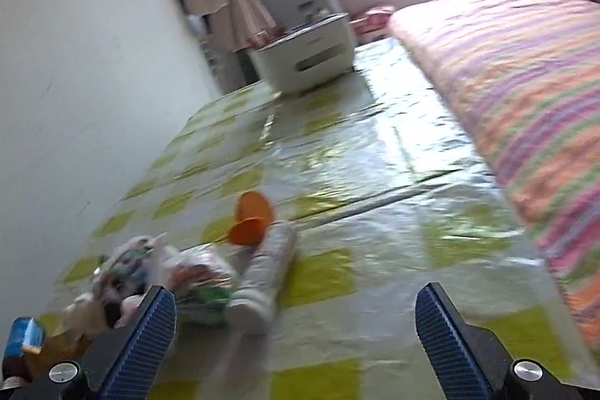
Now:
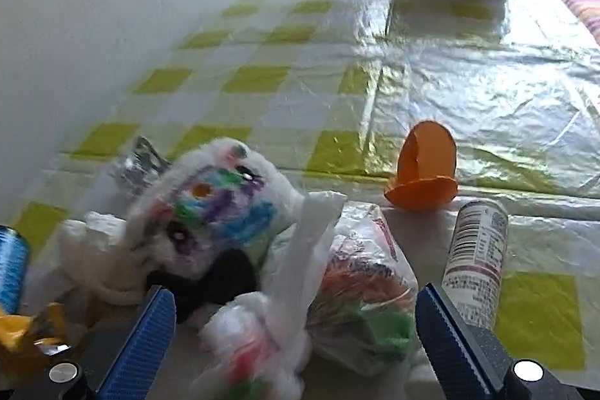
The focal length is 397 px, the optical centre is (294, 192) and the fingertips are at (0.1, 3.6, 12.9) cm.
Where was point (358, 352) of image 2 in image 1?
[203, 311]
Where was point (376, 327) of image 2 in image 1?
[205, 294]
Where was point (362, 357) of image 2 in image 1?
[207, 313]
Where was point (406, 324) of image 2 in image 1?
[224, 291]
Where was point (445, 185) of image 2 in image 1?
[260, 224]
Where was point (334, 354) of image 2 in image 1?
[193, 316]
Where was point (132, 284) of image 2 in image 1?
[101, 317]
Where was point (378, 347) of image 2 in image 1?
[209, 304]
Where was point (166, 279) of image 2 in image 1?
[116, 306]
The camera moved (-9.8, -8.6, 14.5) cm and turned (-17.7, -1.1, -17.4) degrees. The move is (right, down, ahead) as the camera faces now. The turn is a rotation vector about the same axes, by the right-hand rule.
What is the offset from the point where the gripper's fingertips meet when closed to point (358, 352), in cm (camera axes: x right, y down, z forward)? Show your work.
Match in image 1: (203, 311)
Lens distortion: small
With the camera's turn undone = (203, 311) rotated by (17.7, 1.1, 17.4) degrees = (202, 157)
Parallax in y = 157 - 352 = -195 px
Pixels from centre = 157 - 192 = -35 px
Depth = (focal length * move down - pixels from centre * move ahead) / parallax = (397 * (-8.6) - (-35) * 14.5) / (-195) = (-3414.2 - (-507.5)) / (-195) = -2906.7 / (-195) = 14.9 cm
Right of the camera: about 2.6 cm
Down from the camera: about 6.4 cm
From the fingertips = (right, down, depth) - fingertips = (2.6, 6.4, 14.9) - (0.1, 3.6, 12.9) = (2.5, 2.8, 2.0) cm
Between the fingers? no
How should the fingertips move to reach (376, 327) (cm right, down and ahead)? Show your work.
Match in image 1: (205, 294)
Lens distortion: small
With the camera's turn undone = (205, 294) rotated by (17.7, 1.1, 17.4) degrees = (207, 142)
Parallax in y = 142 - 327 = -185 px
Pixels from centre = 142 - 192 = -50 px
Depth = (focal length * move down - pixels from centre * move ahead) / parallax = (397 * (-8.6) - (-50) * 14.5) / (-185) = (-3414.2 - (-725)) / (-185) = -2689.2 / (-185) = 14.5 cm
Right of the camera: about 3.2 cm
Down from the camera: about 5.2 cm
From the fingertips = (right, down, depth) - fingertips = (3.2, 5.2, 14.5) - (0.1, 3.6, 12.9) = (3.1, 1.6, 1.6) cm
Between the fingers? no
